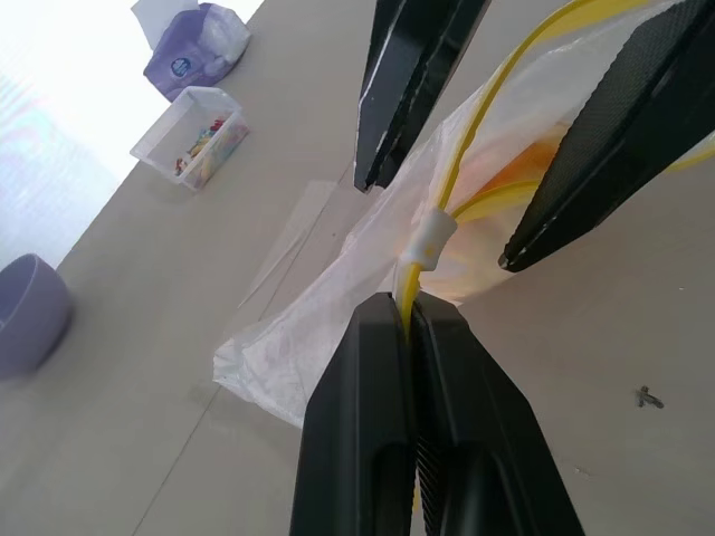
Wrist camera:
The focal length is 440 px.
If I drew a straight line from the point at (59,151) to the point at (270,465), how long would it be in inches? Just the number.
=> 28.4
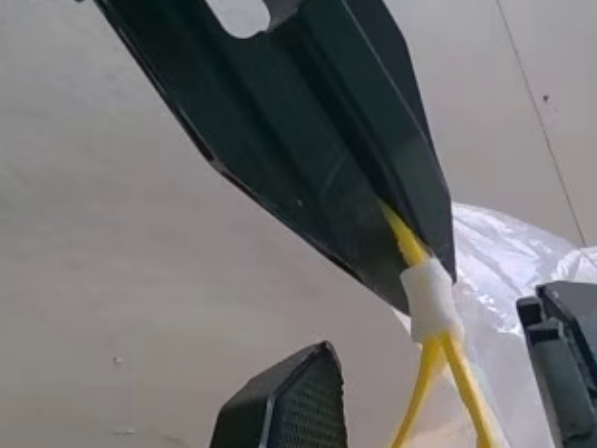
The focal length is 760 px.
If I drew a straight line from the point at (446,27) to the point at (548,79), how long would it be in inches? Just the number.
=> 2.6
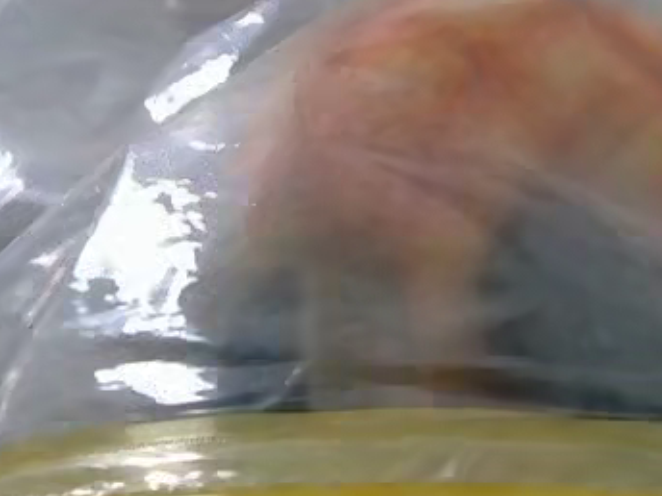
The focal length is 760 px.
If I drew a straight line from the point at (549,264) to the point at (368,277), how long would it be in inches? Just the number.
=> 1.5
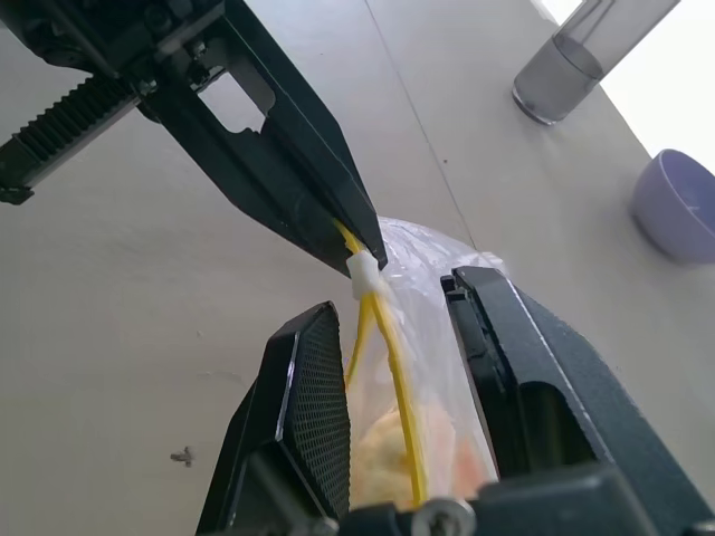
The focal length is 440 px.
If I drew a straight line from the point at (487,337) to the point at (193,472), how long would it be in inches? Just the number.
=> 5.8
